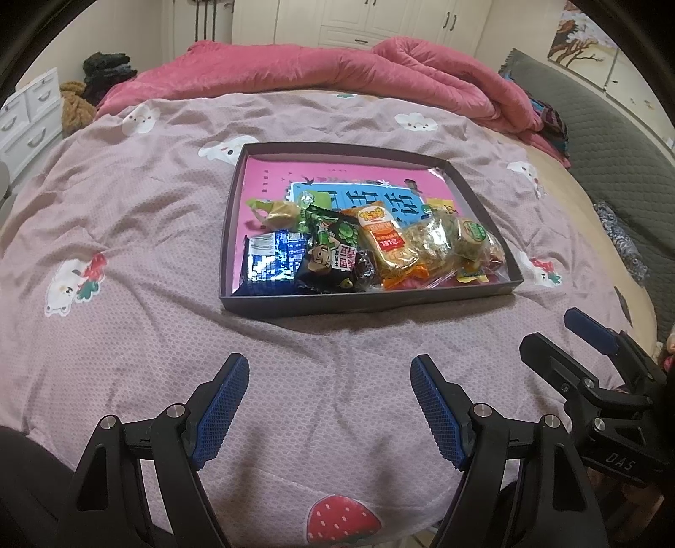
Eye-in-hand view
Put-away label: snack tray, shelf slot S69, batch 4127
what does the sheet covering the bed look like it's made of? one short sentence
It looks like it's made of woven fabric.
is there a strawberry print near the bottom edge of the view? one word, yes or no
Yes
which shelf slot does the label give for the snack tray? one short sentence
The snack tray goes in shelf slot S69.
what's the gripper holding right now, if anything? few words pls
nothing, jaws are empty
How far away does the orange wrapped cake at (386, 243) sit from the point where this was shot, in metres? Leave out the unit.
0.23
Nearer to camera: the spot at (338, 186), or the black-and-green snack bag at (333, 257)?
black-and-green snack bag
